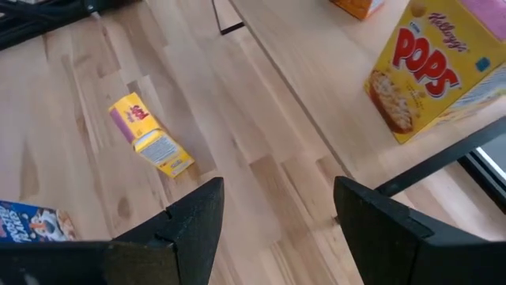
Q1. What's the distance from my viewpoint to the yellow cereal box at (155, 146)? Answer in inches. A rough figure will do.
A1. 12 inches

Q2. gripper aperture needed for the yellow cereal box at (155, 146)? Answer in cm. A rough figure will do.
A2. 4 centimetres

